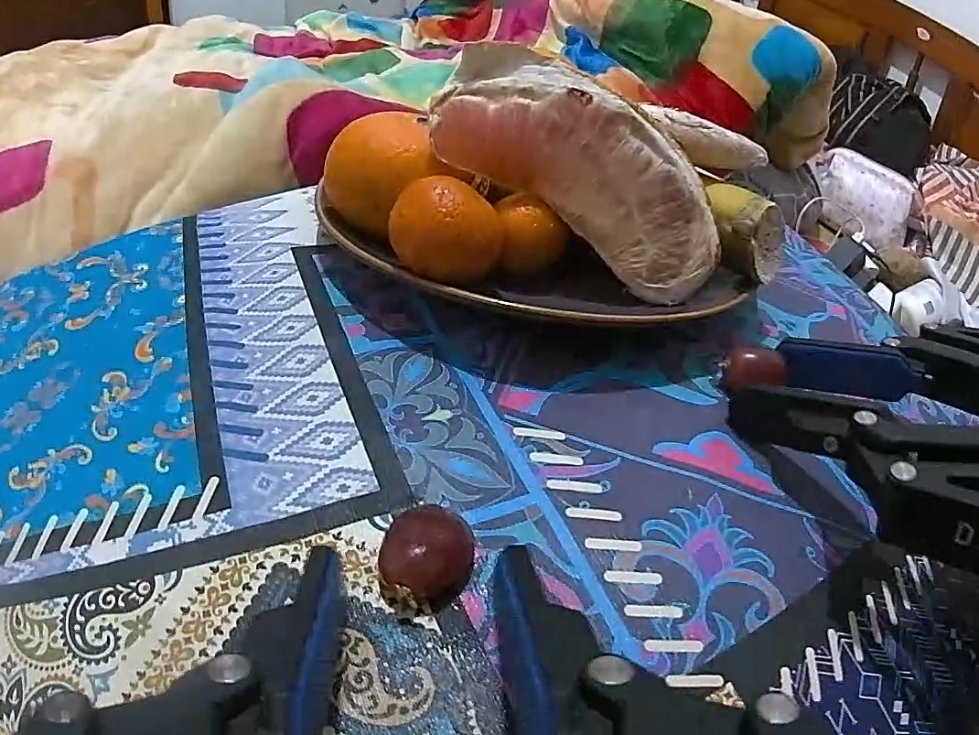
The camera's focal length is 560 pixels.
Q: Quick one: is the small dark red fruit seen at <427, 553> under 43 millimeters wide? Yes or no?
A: Yes
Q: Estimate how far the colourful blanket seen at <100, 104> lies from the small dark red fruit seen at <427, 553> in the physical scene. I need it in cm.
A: 56.0 centimeters
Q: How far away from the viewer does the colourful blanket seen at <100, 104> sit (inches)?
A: 16.8 inches
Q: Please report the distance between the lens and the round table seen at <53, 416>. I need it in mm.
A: 161 millimeters
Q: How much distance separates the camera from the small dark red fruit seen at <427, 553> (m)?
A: 0.121 meters
